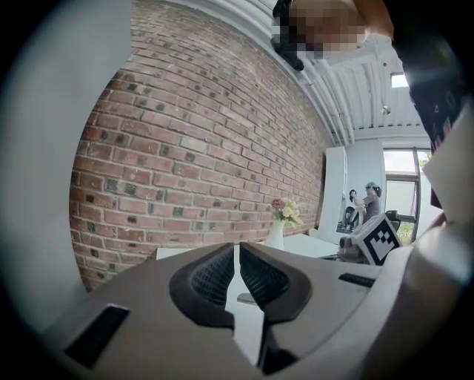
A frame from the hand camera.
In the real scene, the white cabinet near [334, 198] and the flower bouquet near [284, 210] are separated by 137.0 centimeters, point to point.
